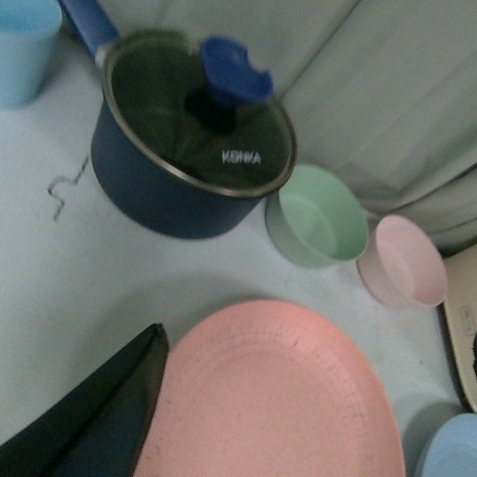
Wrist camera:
1. Along the approach direction, how far must the gripper still advance to reach the blue plate at [460, 459] (mm)? Roughly is fine.
about 160mm
2. How far would my fingertips travel in a straight line to get to the pink plate at [268, 393] (mm)? Roughly is fine.
about 244mm
3. Tell me how to nudge the arm so it's aiming right at the blue plate at [460, 459]. I need it in mm. Roughly is fine.
right: 179mm / down: 321mm
